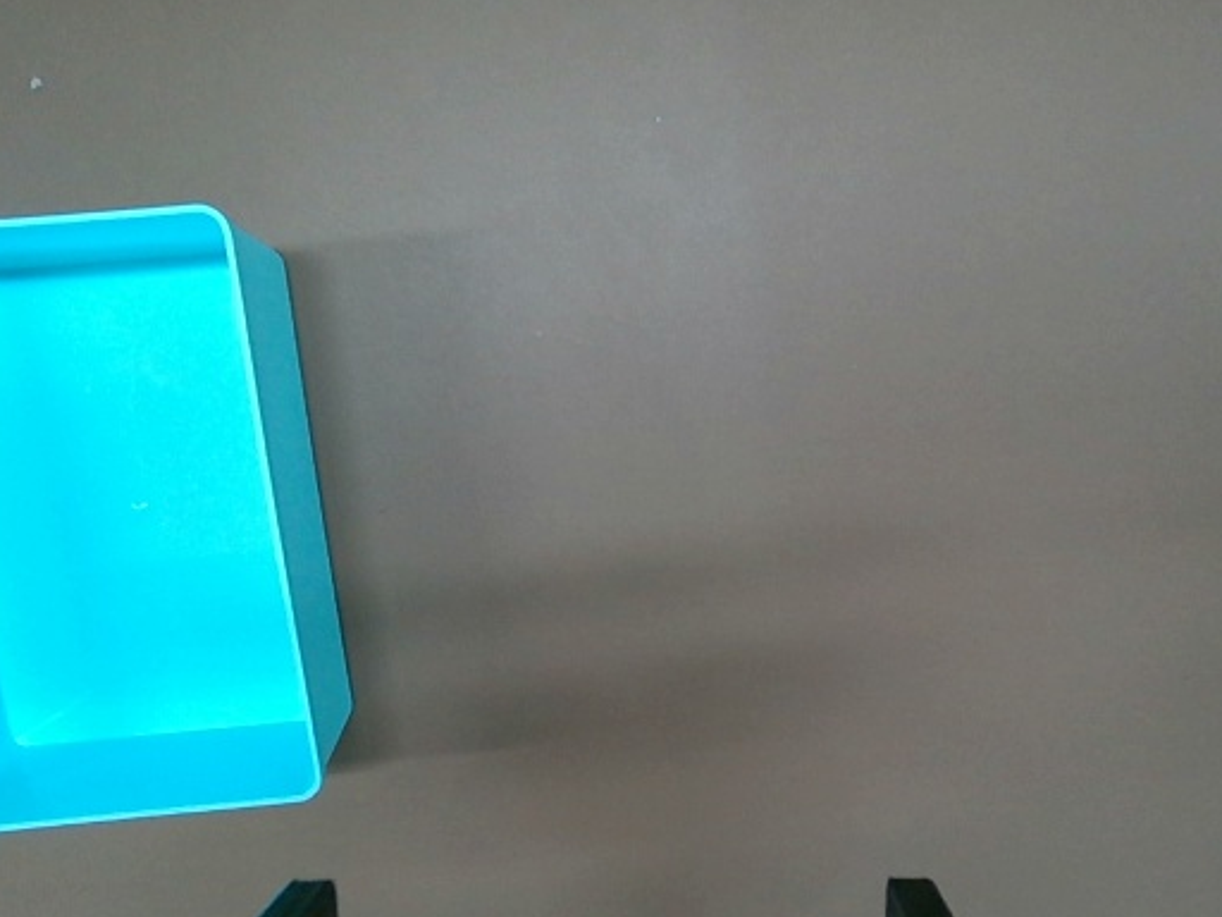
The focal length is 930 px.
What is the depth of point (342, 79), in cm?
53.6
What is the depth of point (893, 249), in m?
0.575
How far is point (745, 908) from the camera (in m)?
0.663
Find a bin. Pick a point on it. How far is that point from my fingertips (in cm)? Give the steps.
Where the fingertips would meet: at (615, 895), depth ≈ 16.4 cm
Bin: at (299, 581), depth ≈ 51.7 cm
Ahead = object depth - fingertip depth = 51.7 - 16.4 = 35.3 cm
Right of the fingertips ≈ -19.9 cm
Down from the fingertips ≈ -4.2 cm
Distance = √(ahead² + right² + down²) = √(35.3² + (-19.9)² + (-4.2)²) = 40.7 cm
